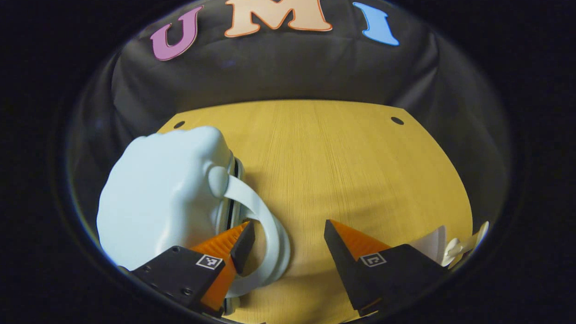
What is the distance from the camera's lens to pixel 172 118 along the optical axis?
0.558 metres

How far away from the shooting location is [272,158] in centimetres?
33.1

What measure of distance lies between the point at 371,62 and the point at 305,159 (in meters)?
0.505

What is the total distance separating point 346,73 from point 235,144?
1.580ft

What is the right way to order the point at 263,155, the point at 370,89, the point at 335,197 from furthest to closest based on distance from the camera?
1. the point at 370,89
2. the point at 263,155
3. the point at 335,197

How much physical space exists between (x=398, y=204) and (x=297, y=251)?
8.59 inches

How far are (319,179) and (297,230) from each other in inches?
4.70

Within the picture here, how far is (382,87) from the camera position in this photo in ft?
1.468

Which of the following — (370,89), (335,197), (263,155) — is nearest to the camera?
(335,197)

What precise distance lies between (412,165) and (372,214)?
0.209 metres

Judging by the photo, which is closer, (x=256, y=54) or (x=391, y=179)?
(x=391, y=179)

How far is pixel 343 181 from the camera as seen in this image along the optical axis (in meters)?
0.275

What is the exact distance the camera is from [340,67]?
1.339 ft

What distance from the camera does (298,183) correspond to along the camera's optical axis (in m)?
0.280

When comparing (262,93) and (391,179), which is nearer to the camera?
(391,179)

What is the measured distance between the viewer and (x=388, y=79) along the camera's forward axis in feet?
1.345

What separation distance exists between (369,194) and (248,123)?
0.405 m

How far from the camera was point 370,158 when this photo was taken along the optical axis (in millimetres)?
314

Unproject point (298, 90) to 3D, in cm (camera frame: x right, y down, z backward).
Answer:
(4.2, -31.1, -50.5)

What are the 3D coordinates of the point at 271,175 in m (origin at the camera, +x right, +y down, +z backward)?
(-0.033, 0.032, -0.297)

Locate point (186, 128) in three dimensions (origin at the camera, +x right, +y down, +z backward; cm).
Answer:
(-39.4, -15.1, -46.7)

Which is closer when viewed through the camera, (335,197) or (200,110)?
(335,197)

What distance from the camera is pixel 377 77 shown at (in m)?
0.420
